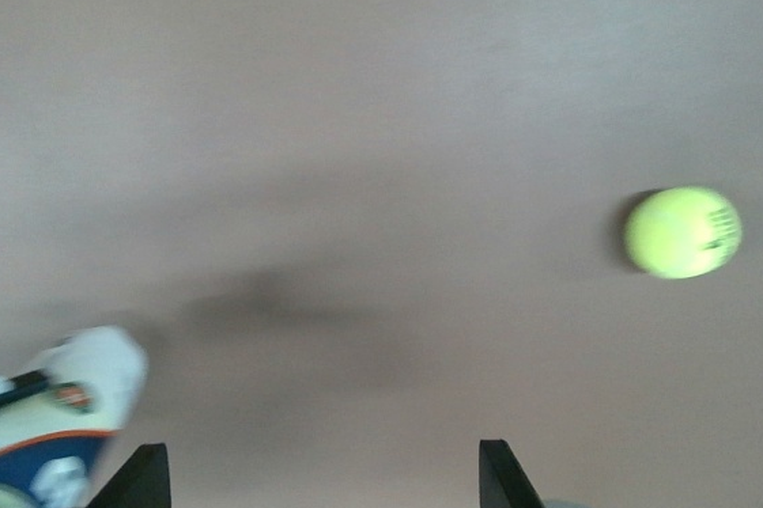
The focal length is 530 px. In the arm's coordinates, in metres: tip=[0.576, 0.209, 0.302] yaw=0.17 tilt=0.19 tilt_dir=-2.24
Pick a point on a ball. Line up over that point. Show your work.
Ball: at (683, 232)
Where the gripper would land: (393, 242)
Gap right in the image ≈ 0.212 m
Gap up in the image ≈ 0.021 m
Image right, in the arm's axes = (cos(yaw), sin(yaw)) = (cos(0.17), sin(0.17)) = (0.986, 0.169)
Image up, in the arm's axes = (-sin(yaw), cos(yaw)) = (-0.169, 0.986)
Move = gap right × image right + gap up × image up = 0.212 × (0.986, 0.169) + 0.021 × (-0.169, 0.986) = (0.205, 0.057) m
Goal = tip + move = (0.576, 0.209) + (0.205, 0.057) = (0.781, 0.266) m
Length of the move = √(0.205² + 0.057²) = 0.213 m
Lined up already (within 0.02 m)? 0.213 ≥ 0.02, so no
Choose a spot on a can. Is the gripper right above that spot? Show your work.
Can: at (42, 432)
Where the gripper would land: (393, 242)
Gap right in the image ≈ -0.177 m
Gap up in the image ≈ -0.062 m
Image right, in the arm's axes = (cos(yaw), sin(yaw)) = (cos(0.17), sin(0.17)) = (0.986, 0.169)
Image up, in the arm's axes = (-sin(yaw), cos(yaw)) = (-0.169, 0.986)
Move = gap right × image right + gap up × image up = -0.177 × (0.986, 0.169) + (-0.062) × (-0.169, 0.986) = (-0.164, -0.091) m
Goal = tip + move = (0.576, 0.209) + (-0.164, -0.091) = (0.412, 0.118) m
Length of the move = √((-0.164)² + (-0.091)²) = 0.188 m
Lined up (within 0.02 m)? 0.188 ≥ 0.02, so no
